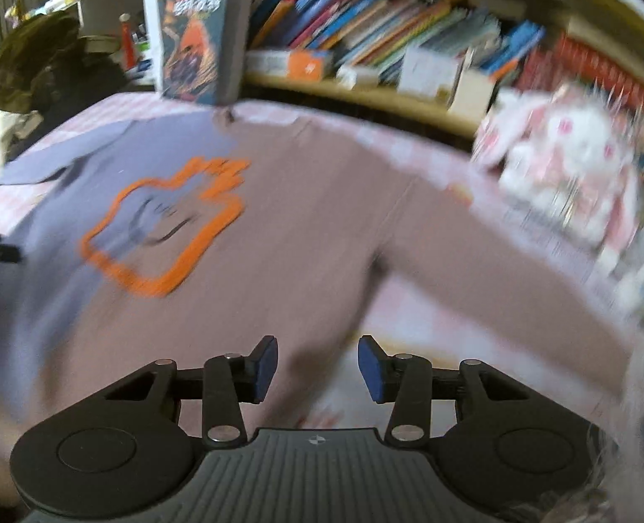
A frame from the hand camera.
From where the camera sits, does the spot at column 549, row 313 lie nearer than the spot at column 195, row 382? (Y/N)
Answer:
N
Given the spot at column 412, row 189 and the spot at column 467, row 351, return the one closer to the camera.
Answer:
spot at column 467, row 351
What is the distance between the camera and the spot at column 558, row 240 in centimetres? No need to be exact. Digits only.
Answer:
29
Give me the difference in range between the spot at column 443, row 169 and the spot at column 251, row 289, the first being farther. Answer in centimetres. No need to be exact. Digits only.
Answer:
14
